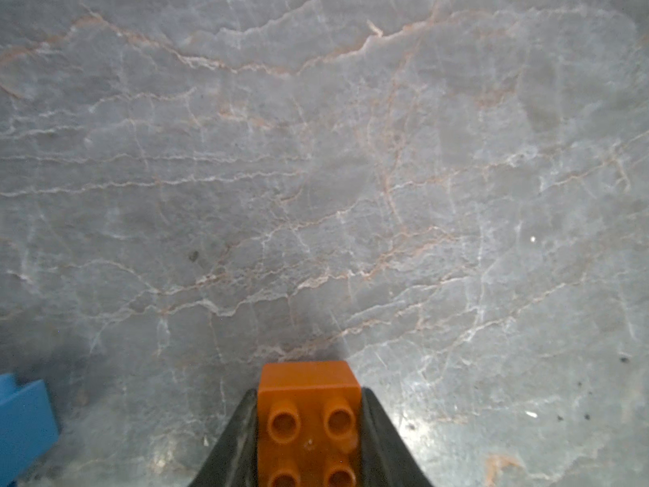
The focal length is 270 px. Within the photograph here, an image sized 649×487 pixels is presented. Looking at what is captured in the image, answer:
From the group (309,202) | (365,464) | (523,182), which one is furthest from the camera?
(523,182)

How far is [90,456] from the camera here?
8.5 cm

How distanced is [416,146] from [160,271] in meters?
0.108

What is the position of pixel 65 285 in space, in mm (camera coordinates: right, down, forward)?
(-86, 13, 84)

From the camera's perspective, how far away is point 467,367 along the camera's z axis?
11.8 centimetres

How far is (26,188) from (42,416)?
0.224 feet

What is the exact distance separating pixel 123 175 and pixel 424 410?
0.462 feet

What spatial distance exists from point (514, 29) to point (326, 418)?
6.56 inches

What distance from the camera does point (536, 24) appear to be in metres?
0.129

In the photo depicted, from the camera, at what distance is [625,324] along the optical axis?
5.40 inches

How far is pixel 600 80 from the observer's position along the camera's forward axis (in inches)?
5.40

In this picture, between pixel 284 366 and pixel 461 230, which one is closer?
pixel 284 366

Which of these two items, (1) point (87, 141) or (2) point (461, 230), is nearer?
(1) point (87, 141)

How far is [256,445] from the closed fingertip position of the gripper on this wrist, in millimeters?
22

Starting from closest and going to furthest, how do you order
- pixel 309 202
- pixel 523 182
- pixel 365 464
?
pixel 365 464 < pixel 309 202 < pixel 523 182

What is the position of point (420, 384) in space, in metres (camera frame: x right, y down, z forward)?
(0.039, 0.054, 0.113)

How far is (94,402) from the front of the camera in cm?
8.5

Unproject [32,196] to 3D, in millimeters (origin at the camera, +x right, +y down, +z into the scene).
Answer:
(-96, -14, 83)

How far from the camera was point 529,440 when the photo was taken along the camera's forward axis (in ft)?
0.406

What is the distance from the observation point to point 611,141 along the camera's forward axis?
0.138 meters

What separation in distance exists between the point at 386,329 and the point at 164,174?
99mm

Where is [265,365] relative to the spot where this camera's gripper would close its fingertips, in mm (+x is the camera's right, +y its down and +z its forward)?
(-15, -10, 2)

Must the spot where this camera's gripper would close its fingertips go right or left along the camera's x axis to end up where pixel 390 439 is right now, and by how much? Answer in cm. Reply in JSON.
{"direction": "right", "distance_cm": 2.3}

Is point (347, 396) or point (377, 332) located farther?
point (377, 332)

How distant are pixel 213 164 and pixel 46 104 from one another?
55mm

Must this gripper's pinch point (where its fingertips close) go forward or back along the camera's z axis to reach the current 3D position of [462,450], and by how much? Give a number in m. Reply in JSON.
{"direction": "forward", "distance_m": 0.022}

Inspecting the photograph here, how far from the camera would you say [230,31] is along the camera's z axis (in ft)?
0.324
